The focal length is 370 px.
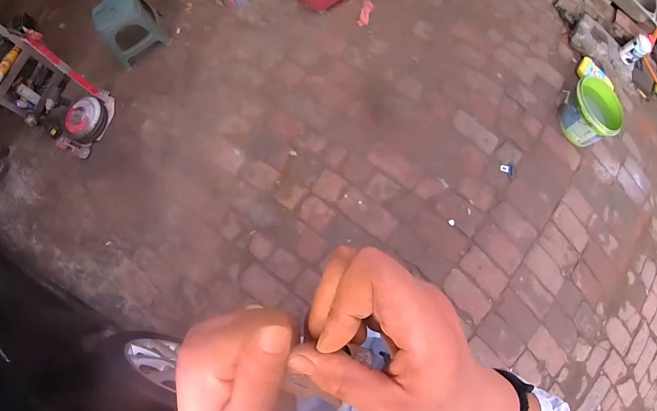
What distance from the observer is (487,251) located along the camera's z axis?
57.27 inches

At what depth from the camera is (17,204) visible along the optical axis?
5.297 feet

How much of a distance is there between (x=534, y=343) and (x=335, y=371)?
1633 mm

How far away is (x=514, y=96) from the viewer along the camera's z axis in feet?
5.248

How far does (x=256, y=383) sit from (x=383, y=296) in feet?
0.233

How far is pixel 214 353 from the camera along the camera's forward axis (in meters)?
0.153

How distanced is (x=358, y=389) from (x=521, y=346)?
1.586m

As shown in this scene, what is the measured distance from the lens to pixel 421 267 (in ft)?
4.838

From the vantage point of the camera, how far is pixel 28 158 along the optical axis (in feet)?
5.482

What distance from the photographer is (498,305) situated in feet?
4.666

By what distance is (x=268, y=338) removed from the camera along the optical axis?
15.0cm

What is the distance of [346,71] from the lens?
1.644 meters

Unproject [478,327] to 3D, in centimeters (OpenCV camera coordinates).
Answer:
(65.3, 48.2, 141.2)

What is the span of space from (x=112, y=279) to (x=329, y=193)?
1079 millimetres

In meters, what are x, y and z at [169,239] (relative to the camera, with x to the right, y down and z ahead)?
(-0.676, 0.137, 1.475)

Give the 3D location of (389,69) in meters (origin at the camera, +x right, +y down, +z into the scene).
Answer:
(0.302, -0.629, 1.631)
